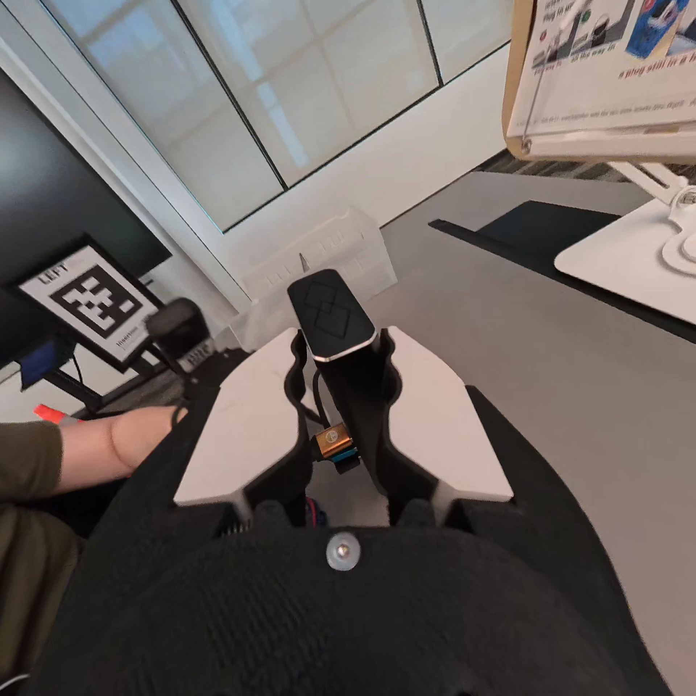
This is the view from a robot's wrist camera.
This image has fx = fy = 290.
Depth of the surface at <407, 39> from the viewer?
88.6 in
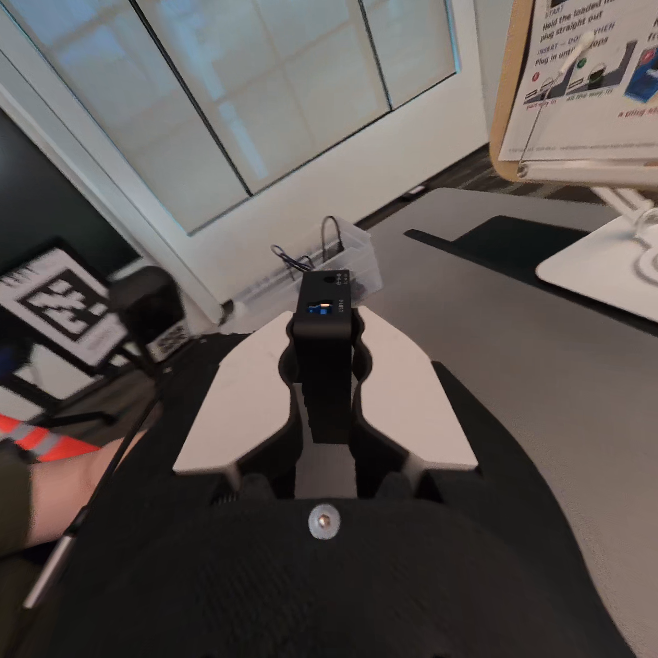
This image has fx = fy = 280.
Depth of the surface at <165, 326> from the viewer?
8.8 in
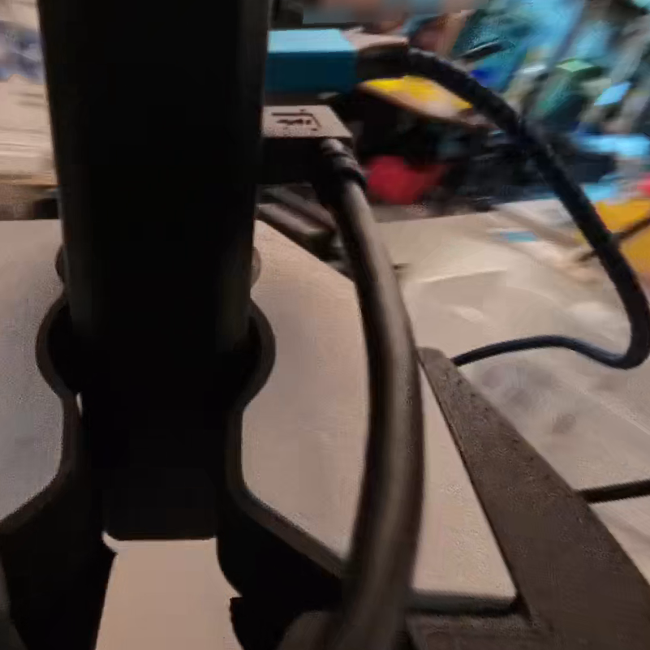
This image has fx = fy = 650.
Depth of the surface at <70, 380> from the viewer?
4.0 in
